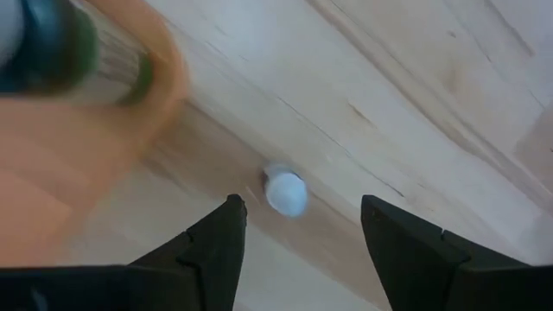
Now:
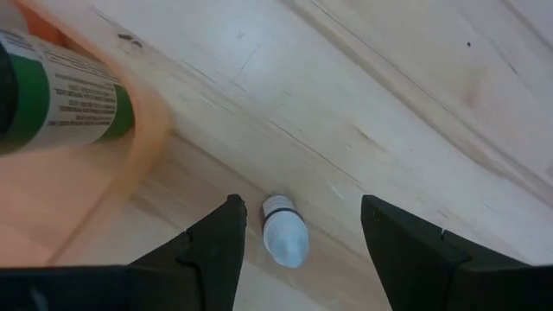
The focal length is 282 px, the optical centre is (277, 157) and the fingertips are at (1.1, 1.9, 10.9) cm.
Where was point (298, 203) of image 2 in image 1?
[296, 169]
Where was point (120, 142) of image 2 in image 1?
[138, 106]
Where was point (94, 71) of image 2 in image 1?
[121, 34]
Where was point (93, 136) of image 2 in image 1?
[118, 94]
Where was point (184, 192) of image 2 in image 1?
[193, 156]
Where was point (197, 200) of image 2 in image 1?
[205, 165]
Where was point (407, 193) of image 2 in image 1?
[393, 166]
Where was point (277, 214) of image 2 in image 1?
[279, 176]
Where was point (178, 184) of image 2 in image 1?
[188, 149]
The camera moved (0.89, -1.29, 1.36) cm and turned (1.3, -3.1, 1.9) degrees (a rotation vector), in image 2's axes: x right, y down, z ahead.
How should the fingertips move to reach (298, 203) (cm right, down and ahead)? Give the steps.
Same point in image 1: (296, 169)
Lens distortion: small
With the camera's turn undone = (296, 169) rotated by (-1.3, 3.1, -1.9) degrees = (312, 175)
Shift in y = 175 - 203 = -28 px
Pixels from centre = 175 - 157 = 18 px
Depth = (focal length * move down - pixels from centre * move ahead) / shift = (282 * (-1.29) - 18 * 1.36) / (-28) = (-363.78 - 24.48) / (-28) = -388.26 / (-28) = 13.9 cm
Right of the camera = (x - centre x) * depth / focal length = (298 - 277) * 13.9 / 282 = 1.0 cm
Down from the camera = (y - centre y) * depth / focal length = (203 - 157) * 13.9 / 282 = 2.3 cm
From the fingertips = (right, down, depth) - fingertips = (1.0, 2.3, 13.9) - (1.1, 1.9, 10.9) = (-0.1, 0.4, 3.0) cm
Between the fingers? no
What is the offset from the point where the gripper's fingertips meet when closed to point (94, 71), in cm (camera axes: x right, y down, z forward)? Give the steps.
Same point in image 1: (121, 34)
Lens distortion: small
With the camera's turn undone = (121, 34) rotated by (-1.3, 3.1, -1.9) degrees = (138, 50)
Shift in x = 138 - 94 = 44 px
Pixels from centre = 138 - 277 = -139 px
Depth = (focal length * move right - pixels from centre * move ahead) / shift = (282 * 0.89 - (-139) * 1.36) / 44 = (250.98 - (-189.04)) / 44 = 440.02 / 44 = 10.0 cm
Right of the camera = (x - centre x) * depth / focal length = (94 - 277) * 10.0 / 282 = -6.5 cm
Down from the camera = (y - centre y) * depth / focal length = (71 - 157) * 10.0 / 282 = -3.0 cm
From the fingertips = (right, down, depth) - fingertips = (-6.5, -3.0, 10.0) - (1.1, 1.9, 10.9) = (-7.6, -4.9, -0.9) cm
Between the fingers? no
